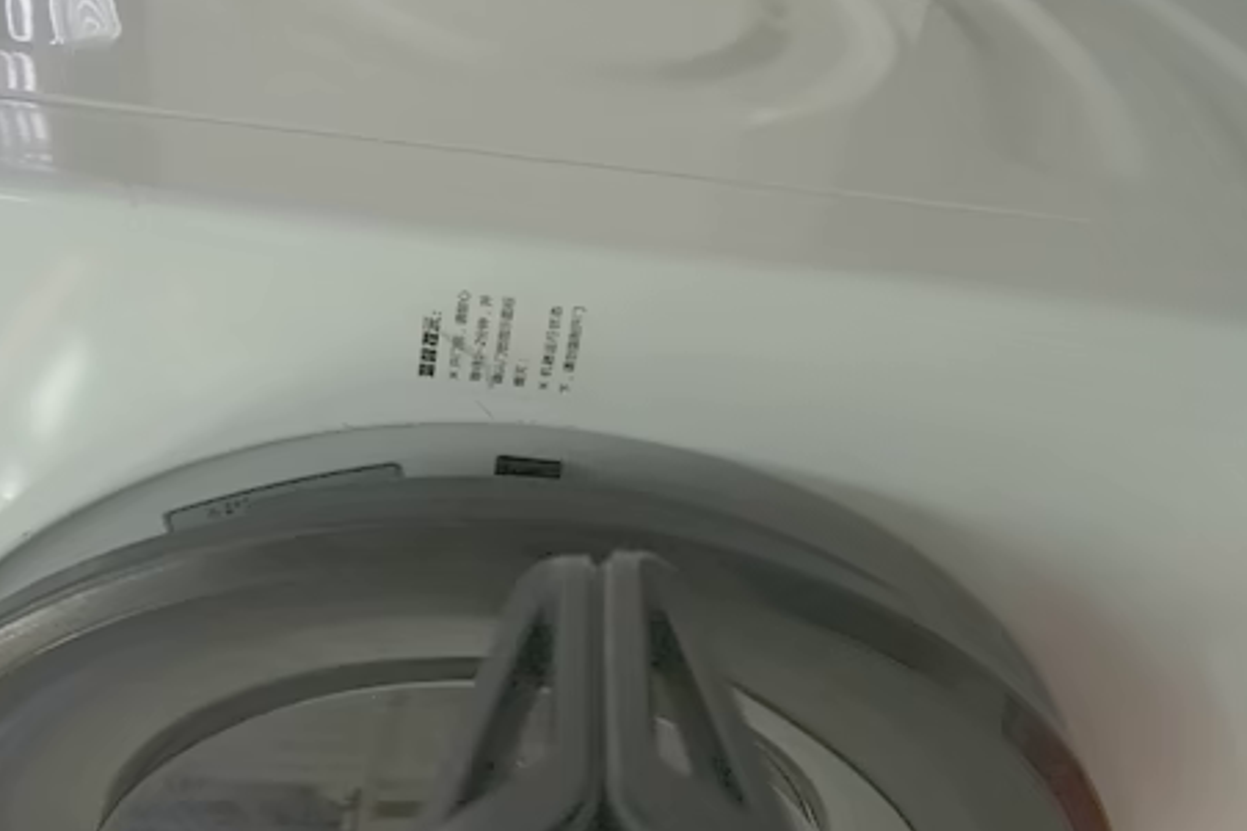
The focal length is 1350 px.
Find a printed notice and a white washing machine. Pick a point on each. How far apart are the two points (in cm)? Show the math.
Printed notice: pixel (492, 343), depth ≈ 40.3 cm
White washing machine: pixel (75, 233), depth ≈ 38.1 cm
Gap across the image ≈ 12.0 cm
Depth gap = 40.3 - 38.1 = 2.2 cm
Straight-line distance = sqrt(gap across the image^2 + depth gap^2) = sqrt(12.0^2 + 2.2^2) = 12.2 cm
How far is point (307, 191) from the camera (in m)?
0.38
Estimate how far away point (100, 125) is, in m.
0.40
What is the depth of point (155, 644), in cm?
42.3
